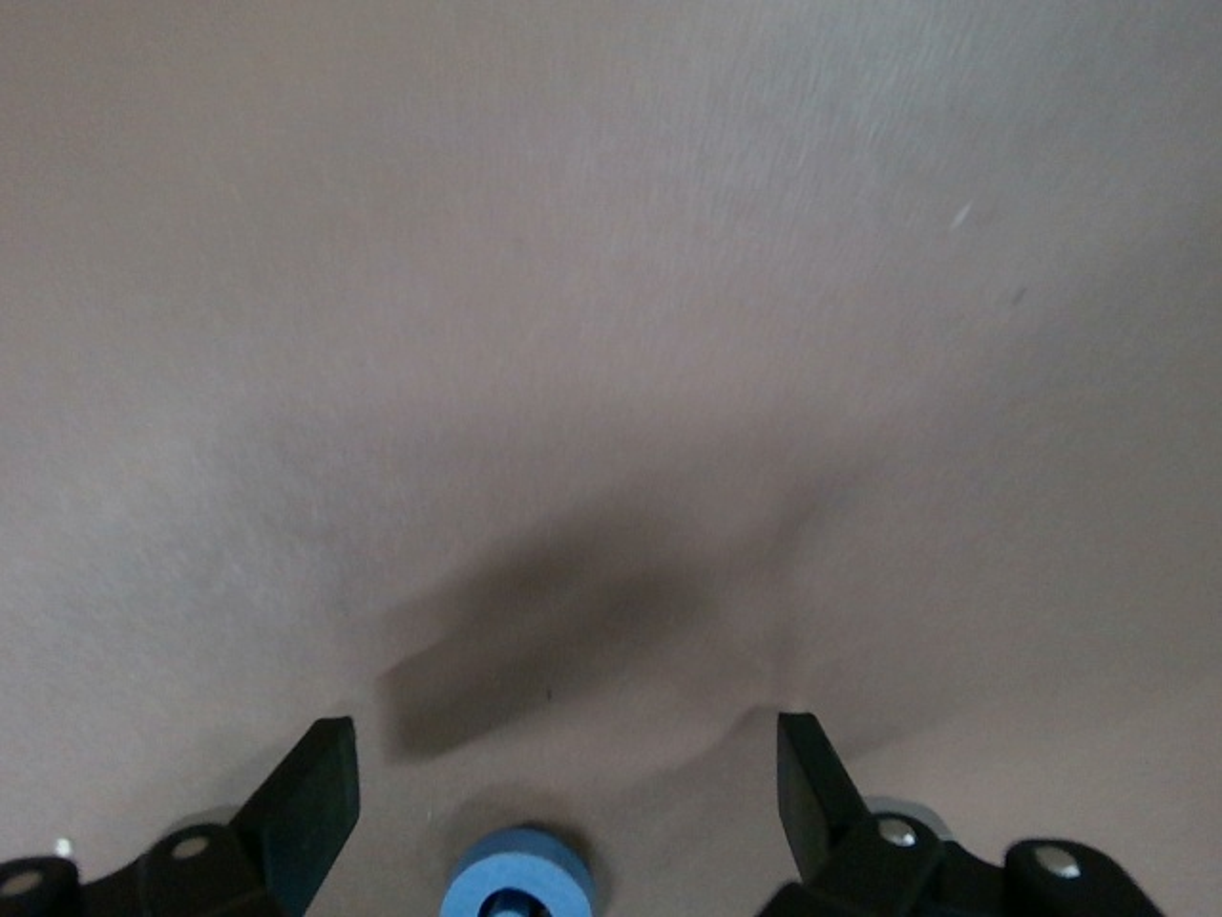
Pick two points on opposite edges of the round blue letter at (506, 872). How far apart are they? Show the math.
True size ≈ 2.8 cm
Edges: (457, 872), (589, 872)
Size in pixels = 589 − 457 = 132 px
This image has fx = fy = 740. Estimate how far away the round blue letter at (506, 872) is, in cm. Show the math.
Depth = focal length × true size ÷ size in pixels = 740 × 2.8 ÷ 132 = 15.7 cm
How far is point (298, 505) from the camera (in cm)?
15.1
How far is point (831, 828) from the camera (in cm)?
11.3
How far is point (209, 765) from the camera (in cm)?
16.2
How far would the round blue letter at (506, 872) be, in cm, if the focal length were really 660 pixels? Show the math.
Depth = focal length × true size ÷ size in pixels = 660 × 2.8 ÷ 132 = 14.0 cm
